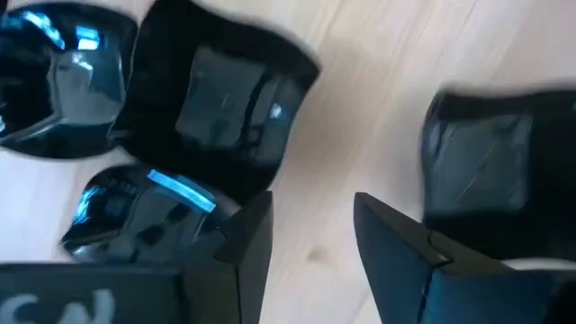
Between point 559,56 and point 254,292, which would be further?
point 559,56

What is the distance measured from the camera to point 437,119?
0.171 m

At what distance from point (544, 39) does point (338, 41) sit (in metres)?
0.119

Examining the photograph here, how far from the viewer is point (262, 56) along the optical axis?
168mm

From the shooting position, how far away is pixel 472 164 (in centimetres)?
17.1

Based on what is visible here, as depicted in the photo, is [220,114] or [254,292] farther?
[220,114]

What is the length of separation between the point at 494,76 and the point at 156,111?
0.661ft

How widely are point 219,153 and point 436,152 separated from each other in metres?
0.132

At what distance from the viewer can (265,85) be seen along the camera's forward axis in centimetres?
17.0

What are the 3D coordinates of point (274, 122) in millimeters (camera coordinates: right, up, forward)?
(-8, 22, 174)

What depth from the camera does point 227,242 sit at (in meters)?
0.067

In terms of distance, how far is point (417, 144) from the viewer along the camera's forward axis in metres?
0.182

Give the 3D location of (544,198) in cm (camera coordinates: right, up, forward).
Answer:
(14.1, -2.1, 15.9)

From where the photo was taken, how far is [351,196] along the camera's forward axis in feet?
0.637

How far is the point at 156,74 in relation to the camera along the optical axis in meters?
0.162

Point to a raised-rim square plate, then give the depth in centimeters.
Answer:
[220, 107], 17.3 centimeters

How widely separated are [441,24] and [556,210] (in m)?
0.119

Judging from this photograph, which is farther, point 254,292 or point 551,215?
point 551,215
